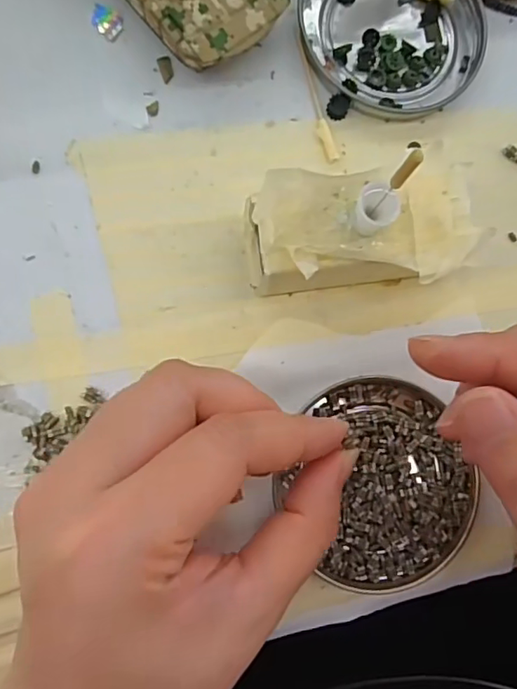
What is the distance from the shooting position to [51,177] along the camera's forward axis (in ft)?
0.740

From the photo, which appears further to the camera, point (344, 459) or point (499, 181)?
point (499, 181)

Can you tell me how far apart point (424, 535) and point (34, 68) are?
237mm

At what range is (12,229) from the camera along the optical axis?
22.2cm

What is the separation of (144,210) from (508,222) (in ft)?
0.495

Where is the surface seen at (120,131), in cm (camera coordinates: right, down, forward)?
(-5.2, -8.2, 22.7)

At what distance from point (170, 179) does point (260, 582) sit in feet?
0.506

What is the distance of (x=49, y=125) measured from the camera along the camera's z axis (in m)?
0.228

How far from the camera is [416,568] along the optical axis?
20.3 cm

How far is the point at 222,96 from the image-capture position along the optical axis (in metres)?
0.233

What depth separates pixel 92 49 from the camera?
23.3 centimetres

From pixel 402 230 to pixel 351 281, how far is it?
0.110 ft

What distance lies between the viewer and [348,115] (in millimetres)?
234

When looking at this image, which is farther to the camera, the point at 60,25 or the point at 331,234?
the point at 60,25

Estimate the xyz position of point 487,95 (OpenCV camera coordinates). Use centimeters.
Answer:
(10.2, -11.0, 23.8)

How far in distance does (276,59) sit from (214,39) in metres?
0.032

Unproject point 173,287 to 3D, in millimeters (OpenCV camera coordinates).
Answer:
(-31, -21, 220)

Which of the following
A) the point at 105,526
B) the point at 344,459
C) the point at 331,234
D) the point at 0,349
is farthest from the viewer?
the point at 0,349

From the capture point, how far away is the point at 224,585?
14.7 cm

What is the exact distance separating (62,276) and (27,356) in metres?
0.033

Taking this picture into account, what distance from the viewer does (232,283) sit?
22.1cm

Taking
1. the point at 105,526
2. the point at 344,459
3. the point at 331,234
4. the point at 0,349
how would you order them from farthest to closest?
the point at 0,349 → the point at 331,234 → the point at 344,459 → the point at 105,526
